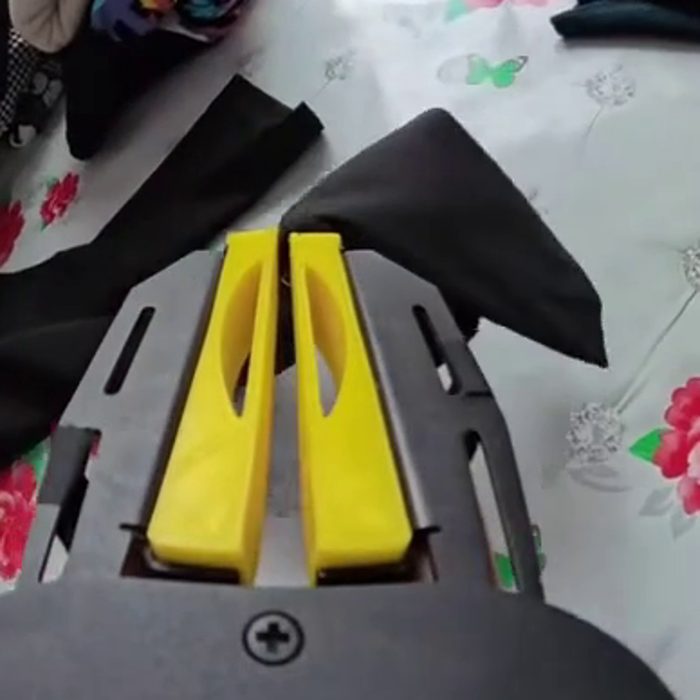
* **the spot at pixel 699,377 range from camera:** 29 cm
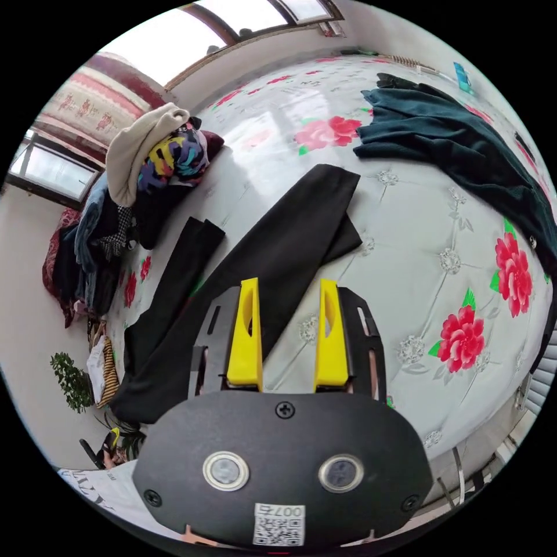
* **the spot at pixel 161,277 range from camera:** 40 cm
